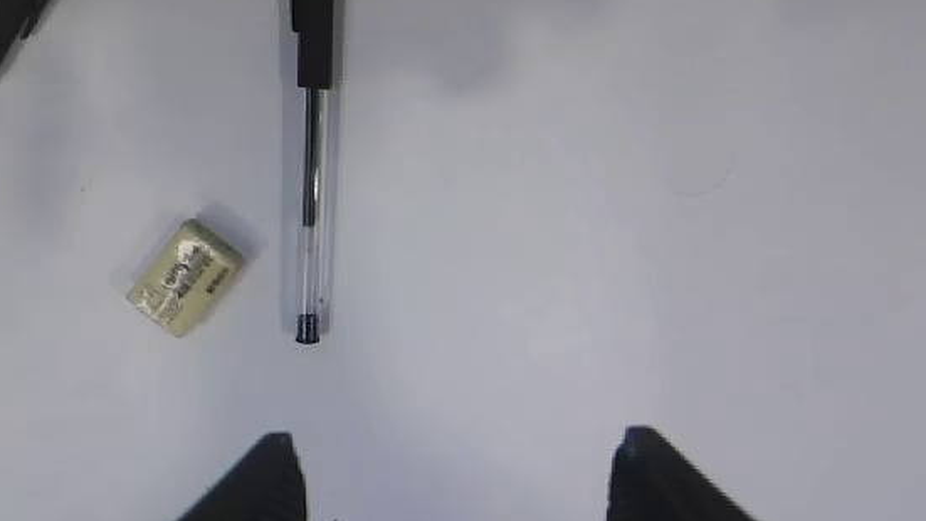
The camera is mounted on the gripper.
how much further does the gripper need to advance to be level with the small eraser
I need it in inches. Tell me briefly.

5.6 inches.

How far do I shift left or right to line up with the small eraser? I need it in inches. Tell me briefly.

3.3 inches to the left, roughly.

